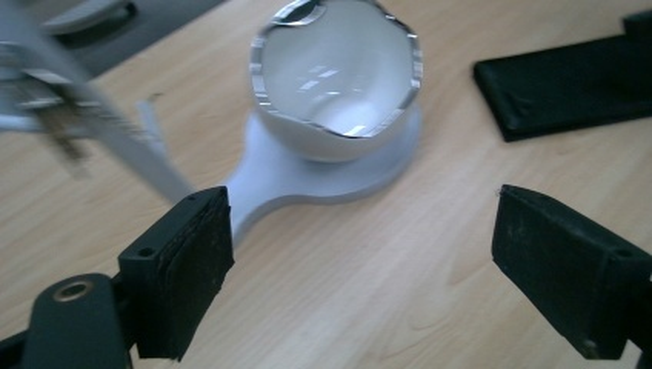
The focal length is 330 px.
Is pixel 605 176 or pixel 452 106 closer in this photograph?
pixel 605 176

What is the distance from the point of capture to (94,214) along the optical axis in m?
0.318

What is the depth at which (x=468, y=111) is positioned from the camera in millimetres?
319

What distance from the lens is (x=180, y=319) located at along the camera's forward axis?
0.070m

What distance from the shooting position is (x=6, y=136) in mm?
394

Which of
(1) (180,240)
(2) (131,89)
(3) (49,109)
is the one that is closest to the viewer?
(1) (180,240)

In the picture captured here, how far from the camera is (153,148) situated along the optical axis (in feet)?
0.643

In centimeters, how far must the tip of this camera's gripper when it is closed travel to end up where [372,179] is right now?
17.1

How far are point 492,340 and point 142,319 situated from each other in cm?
22.6

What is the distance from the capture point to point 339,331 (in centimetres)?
23.6

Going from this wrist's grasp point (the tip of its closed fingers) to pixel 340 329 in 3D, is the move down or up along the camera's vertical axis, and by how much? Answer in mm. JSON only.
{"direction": "down", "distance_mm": 95}

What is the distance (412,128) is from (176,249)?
26.5cm

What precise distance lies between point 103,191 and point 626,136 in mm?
484

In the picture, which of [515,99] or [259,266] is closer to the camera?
[259,266]

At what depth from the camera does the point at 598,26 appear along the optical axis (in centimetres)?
35.3

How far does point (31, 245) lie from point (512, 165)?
44.1 centimetres

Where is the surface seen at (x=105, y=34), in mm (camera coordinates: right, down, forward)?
(-987, -671, 1477)

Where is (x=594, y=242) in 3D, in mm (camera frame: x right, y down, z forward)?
(52, 11, 64)

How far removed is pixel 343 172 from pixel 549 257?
0.717ft

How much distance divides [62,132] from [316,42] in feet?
0.635

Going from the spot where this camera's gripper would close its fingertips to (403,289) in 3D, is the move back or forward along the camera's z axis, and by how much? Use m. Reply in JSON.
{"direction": "forward", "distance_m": 0.131}

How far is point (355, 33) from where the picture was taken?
0.283 m

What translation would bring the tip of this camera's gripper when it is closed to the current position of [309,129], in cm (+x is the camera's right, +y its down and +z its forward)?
(-2.1, -4.5, 11.7)

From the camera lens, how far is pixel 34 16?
3.342 feet

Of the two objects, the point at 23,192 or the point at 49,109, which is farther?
the point at 23,192

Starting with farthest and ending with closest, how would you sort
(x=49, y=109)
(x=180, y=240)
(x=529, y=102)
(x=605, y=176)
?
(x=529, y=102)
(x=605, y=176)
(x=49, y=109)
(x=180, y=240)

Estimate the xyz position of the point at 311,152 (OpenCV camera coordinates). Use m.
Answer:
(-0.011, -0.024, 0.252)
